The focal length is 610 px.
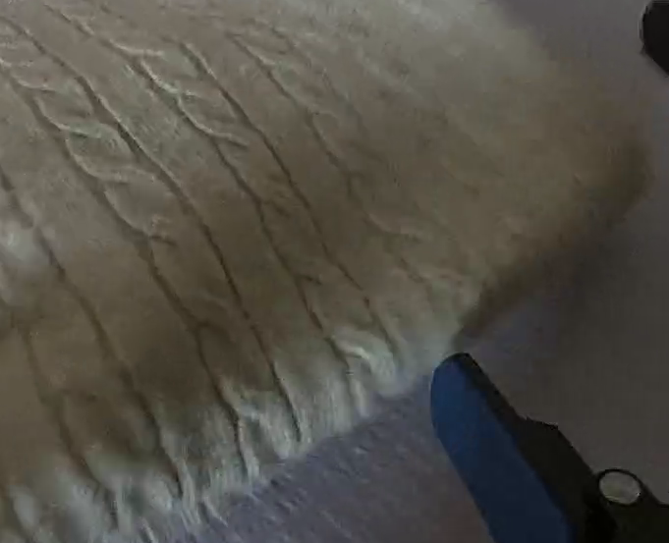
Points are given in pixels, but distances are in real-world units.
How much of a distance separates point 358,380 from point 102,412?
0.052 m

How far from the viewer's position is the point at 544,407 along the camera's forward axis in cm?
16.0

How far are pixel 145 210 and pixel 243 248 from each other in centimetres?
2.1

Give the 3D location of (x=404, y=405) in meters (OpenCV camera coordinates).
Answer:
(0.019, 0.035, 0.157)

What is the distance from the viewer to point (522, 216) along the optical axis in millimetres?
146

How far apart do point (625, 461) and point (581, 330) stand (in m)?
0.044

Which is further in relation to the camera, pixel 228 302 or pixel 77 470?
pixel 228 302

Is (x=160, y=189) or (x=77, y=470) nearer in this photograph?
(x=77, y=470)

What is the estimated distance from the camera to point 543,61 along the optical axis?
173 mm

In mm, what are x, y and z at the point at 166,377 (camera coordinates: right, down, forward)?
(-28, 18, 98)

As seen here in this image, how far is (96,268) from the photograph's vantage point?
0.335 ft

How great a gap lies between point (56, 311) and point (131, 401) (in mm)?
21

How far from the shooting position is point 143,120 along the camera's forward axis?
128mm

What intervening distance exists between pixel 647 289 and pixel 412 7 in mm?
122

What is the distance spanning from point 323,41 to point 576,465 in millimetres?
130

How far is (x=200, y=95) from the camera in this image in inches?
5.47

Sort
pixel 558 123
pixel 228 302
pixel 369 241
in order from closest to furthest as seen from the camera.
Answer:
pixel 228 302 < pixel 369 241 < pixel 558 123

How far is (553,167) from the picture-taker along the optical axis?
15.5 cm

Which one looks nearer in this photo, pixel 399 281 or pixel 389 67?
pixel 399 281

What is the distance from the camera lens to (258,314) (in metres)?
0.114

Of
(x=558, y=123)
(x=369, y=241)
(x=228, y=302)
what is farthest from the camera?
(x=558, y=123)

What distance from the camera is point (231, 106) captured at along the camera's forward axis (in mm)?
139

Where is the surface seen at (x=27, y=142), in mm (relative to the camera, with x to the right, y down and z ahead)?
(-66, -27, 116)
